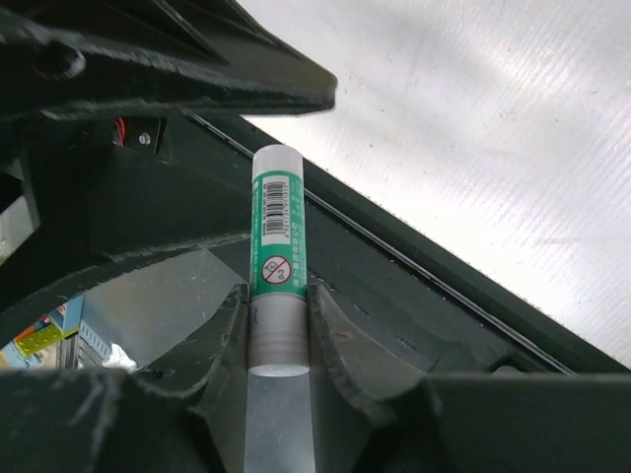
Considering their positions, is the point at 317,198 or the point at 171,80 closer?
the point at 171,80

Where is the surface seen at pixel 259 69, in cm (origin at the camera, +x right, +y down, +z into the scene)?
(-1.6, -4.7, 12.0)

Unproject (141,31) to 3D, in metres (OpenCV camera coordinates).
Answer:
(-0.046, -0.054, 0.108)

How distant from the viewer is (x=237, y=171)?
43.8 cm

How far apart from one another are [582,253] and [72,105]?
319 mm

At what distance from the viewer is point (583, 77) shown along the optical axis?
0.272m

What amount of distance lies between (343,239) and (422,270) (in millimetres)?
76

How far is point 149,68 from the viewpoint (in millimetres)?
97

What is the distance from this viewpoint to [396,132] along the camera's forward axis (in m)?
0.341

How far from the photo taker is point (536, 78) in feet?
0.932

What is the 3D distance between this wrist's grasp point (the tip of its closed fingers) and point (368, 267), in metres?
0.256

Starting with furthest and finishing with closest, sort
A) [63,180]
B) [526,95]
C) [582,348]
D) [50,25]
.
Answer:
[582,348] > [526,95] > [63,180] > [50,25]

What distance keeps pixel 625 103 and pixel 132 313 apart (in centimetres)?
62.8

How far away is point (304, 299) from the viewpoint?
132 millimetres

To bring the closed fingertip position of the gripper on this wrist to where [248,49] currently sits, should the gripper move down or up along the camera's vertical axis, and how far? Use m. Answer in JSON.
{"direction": "up", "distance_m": 0.074}

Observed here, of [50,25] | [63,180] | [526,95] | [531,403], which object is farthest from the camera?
[526,95]

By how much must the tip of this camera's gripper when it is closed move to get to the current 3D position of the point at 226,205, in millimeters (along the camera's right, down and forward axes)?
(-25, -32, 29)

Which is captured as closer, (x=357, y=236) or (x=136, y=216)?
(x=136, y=216)

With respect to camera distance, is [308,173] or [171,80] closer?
[171,80]

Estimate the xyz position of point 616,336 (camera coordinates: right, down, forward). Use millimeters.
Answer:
(208, 69, 308)

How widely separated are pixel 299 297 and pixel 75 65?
0.277 feet

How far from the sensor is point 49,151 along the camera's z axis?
140 millimetres

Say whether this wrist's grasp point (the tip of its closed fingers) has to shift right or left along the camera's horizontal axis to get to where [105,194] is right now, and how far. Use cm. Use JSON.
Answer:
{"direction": "left", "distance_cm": 7.0}

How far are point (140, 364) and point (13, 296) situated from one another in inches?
23.83

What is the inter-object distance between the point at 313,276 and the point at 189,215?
0.273 metres

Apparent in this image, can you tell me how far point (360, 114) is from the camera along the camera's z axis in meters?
0.351

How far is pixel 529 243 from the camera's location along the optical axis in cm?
31.8
